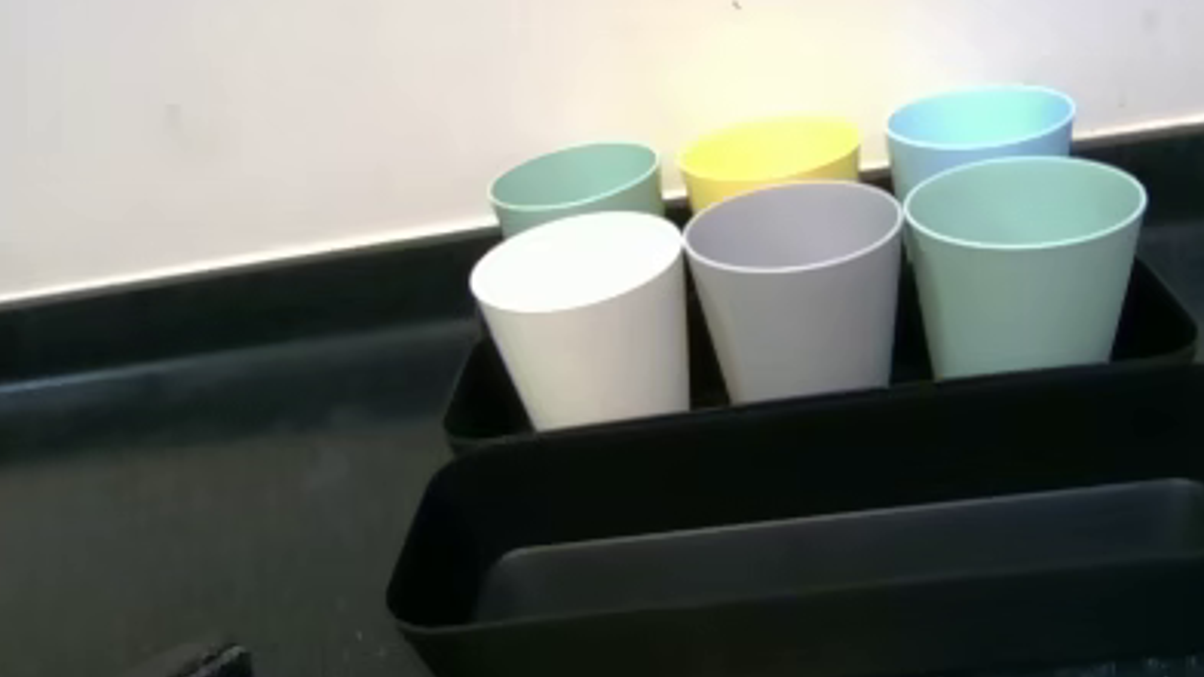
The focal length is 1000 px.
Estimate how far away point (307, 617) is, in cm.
35.0
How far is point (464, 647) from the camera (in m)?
0.275
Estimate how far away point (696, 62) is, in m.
0.454
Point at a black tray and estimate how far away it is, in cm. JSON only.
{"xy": [1070, 516], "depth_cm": 32.4}
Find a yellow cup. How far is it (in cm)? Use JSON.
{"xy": [764, 139], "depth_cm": 43.9}
